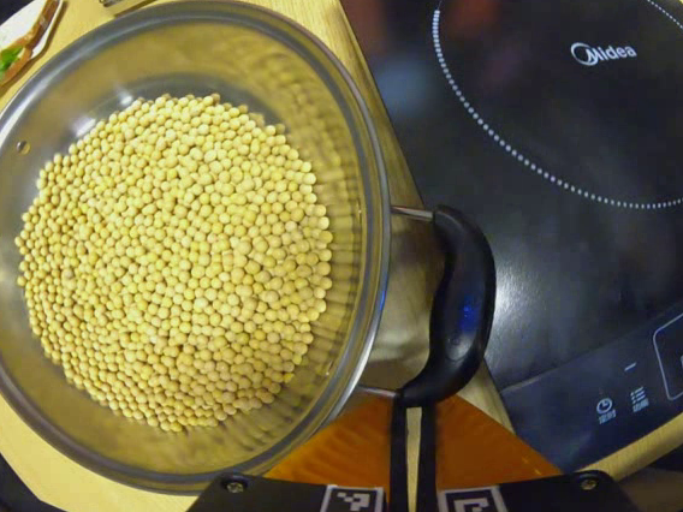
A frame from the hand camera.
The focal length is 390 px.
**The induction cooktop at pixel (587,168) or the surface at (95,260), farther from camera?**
the surface at (95,260)

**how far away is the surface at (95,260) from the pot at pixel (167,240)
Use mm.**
~59 millimetres

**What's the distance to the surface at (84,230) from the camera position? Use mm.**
~212 millimetres

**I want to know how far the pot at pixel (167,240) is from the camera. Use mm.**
~206 millimetres

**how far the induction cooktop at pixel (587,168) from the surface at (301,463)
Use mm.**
~169 millimetres

